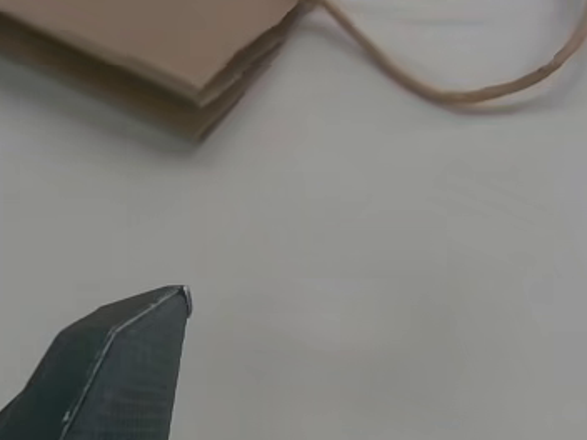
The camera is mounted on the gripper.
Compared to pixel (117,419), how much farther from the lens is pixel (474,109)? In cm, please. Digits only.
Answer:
11.6
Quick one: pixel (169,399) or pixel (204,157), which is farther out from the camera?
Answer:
pixel (204,157)
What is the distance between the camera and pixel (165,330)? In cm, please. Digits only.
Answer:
9.0
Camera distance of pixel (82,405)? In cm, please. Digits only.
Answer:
6.4
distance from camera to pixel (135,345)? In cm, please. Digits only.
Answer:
7.8
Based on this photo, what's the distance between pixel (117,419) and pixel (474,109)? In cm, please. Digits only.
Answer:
14.5
